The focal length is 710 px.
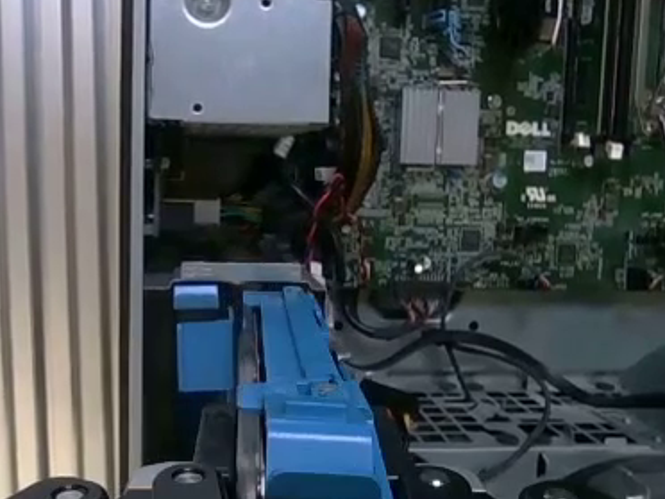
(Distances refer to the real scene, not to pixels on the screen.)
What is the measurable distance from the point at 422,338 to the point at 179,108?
23.5 cm

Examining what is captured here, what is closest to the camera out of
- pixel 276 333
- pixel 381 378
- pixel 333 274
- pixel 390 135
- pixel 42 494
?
pixel 42 494

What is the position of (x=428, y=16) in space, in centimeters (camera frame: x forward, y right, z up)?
(39.5, 5.2, 12.8)

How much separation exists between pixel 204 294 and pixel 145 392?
4.4cm

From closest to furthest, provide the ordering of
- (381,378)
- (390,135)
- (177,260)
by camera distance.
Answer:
(177,260)
(390,135)
(381,378)

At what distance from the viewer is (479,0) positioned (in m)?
0.401

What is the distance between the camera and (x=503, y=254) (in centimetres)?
42.3

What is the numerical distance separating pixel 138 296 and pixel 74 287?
177 mm

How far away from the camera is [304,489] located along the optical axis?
0.115m

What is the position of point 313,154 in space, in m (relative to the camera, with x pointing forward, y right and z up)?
(0.377, -0.011, 0.051)

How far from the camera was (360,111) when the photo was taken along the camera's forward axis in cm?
32.6

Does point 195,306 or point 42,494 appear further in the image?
point 195,306

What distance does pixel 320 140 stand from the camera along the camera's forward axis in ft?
1.246

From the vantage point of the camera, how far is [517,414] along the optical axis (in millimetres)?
396

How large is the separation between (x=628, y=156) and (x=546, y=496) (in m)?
0.355

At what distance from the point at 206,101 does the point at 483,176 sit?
218 mm

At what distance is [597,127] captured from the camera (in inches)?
16.11

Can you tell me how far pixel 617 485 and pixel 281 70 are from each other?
0.717ft

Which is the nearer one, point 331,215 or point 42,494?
point 42,494

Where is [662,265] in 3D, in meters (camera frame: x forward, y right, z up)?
(0.441, 0.193, -0.009)

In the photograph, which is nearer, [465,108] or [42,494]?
[42,494]

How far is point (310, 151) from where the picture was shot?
1.248 ft

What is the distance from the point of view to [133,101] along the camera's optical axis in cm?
23.1
